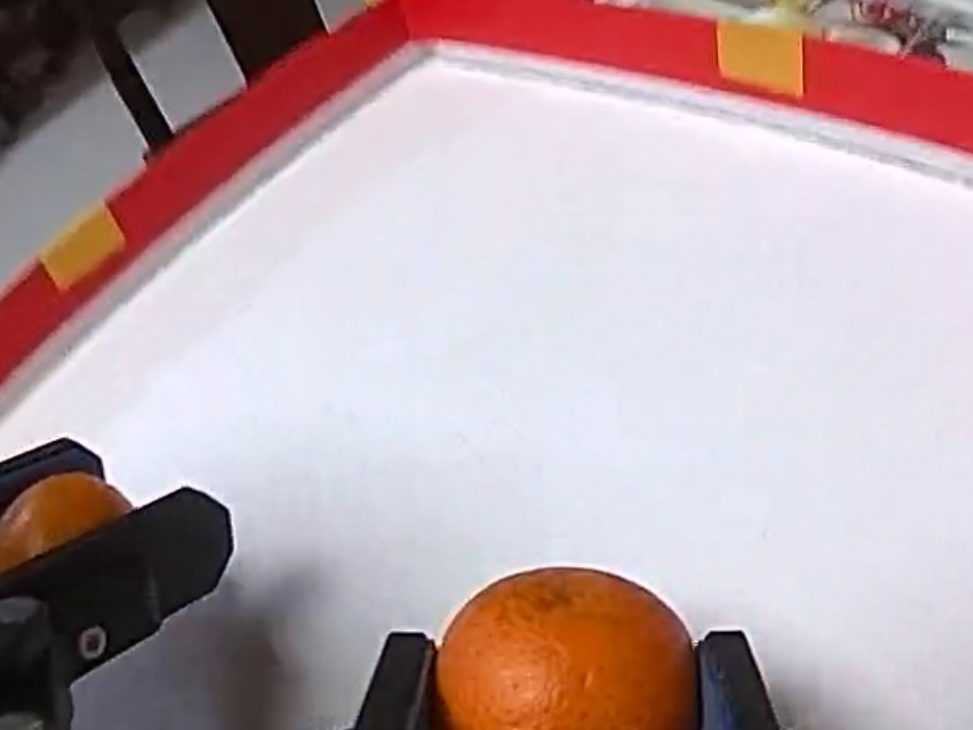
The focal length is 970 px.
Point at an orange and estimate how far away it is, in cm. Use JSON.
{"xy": [565, 685], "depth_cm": 10.5}
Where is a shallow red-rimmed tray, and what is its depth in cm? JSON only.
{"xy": [843, 346], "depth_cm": 18.1}
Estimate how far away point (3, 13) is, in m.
3.055
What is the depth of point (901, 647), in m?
0.139
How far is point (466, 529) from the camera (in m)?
0.174
